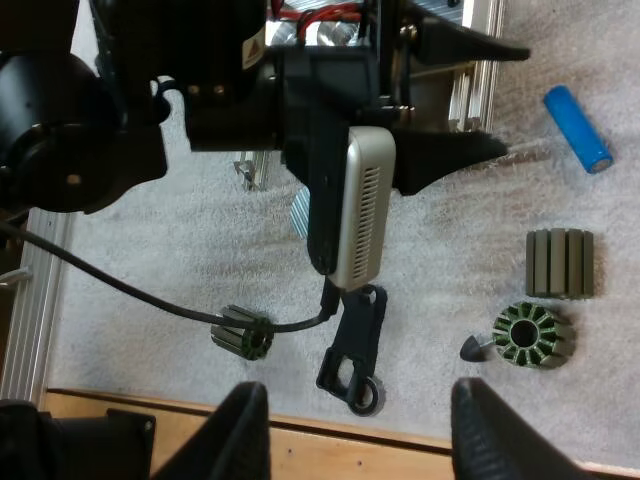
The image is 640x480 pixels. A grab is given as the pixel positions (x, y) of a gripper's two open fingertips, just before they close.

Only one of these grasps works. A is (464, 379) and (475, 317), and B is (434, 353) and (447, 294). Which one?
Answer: A

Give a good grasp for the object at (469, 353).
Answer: [[469, 383], [483, 316]]

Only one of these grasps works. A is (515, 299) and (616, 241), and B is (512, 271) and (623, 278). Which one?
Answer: B

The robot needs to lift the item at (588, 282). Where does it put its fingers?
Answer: [[520, 269], [615, 264]]

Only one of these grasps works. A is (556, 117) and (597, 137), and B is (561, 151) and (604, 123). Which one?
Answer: B

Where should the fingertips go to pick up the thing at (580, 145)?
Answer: [[551, 148], [606, 113]]

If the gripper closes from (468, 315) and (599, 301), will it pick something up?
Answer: No

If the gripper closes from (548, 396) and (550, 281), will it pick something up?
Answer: No

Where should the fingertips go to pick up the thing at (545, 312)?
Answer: [[487, 335], [599, 339]]

